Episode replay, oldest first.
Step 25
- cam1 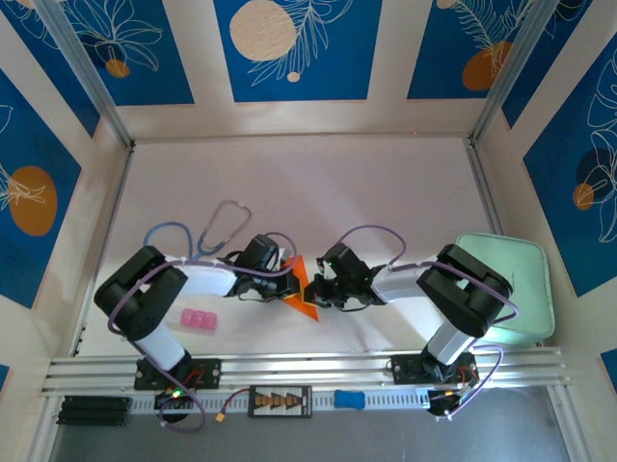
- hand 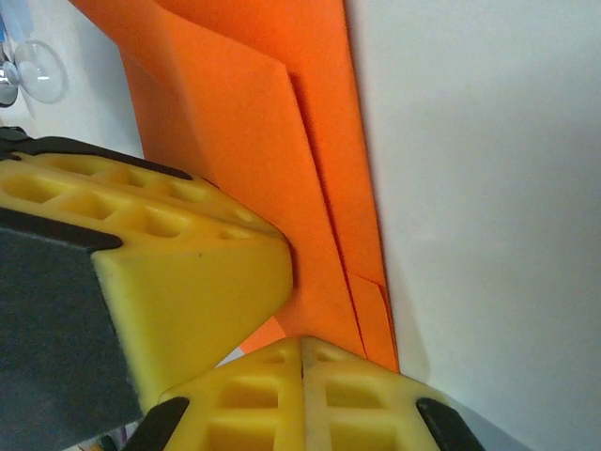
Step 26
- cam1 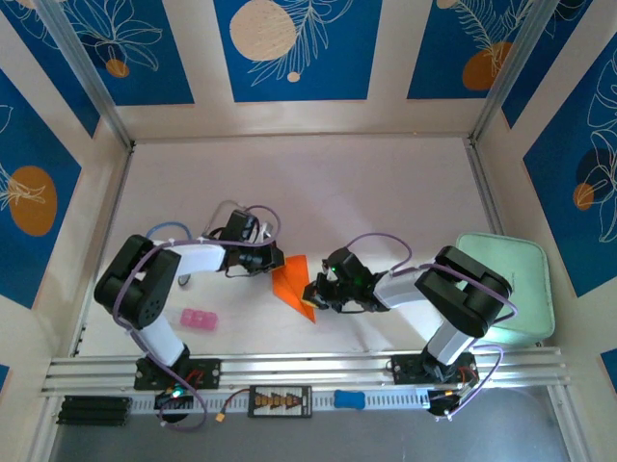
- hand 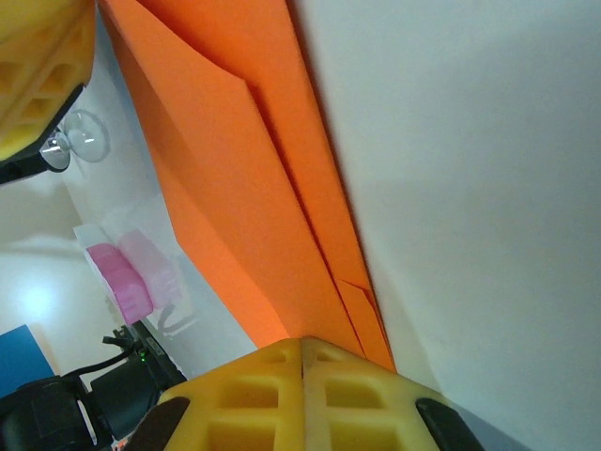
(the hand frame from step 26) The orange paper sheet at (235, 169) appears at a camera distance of nine centimetres.
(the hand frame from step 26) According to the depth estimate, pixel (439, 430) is five centimetres from the camera.
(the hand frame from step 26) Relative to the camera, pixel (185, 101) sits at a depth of nine centimetres.
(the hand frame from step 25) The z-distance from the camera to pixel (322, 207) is seven centimetres.
